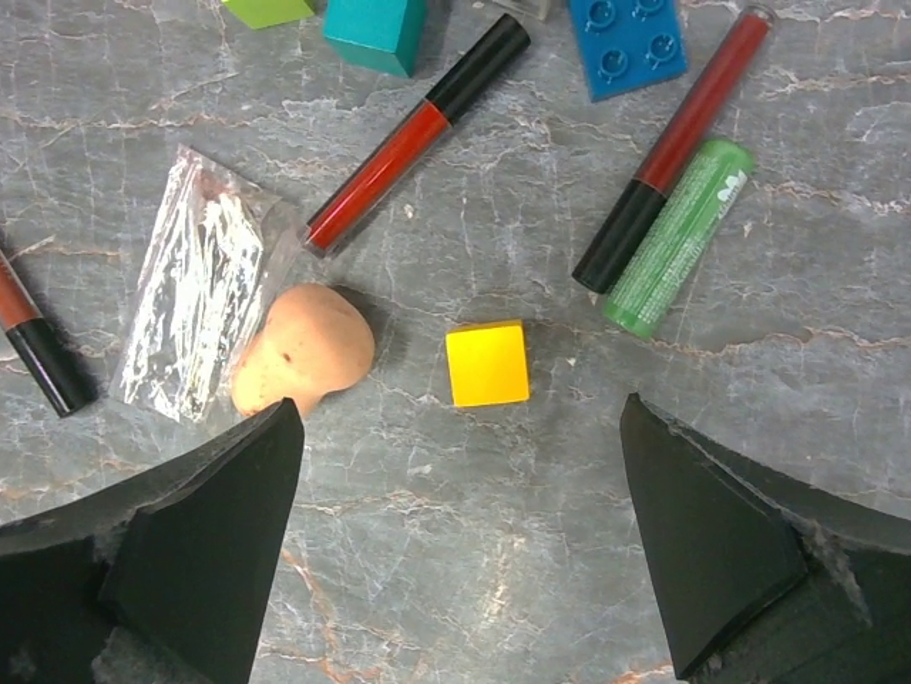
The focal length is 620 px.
Operator: If the green tube is the target, which direction of camera turn would correct the aim, right or left?
Robot: right
Operator: With the origin at the blue brick at (635,39) and x increasing to the left in the image, is the yellow block at (488,364)'s x coordinate positive or negative?
Robot: positive
Operator: If someone looks at a mirrored copy of this photo, which side, left or right, should they search for the blue brick at (635,39)?
Robot: left
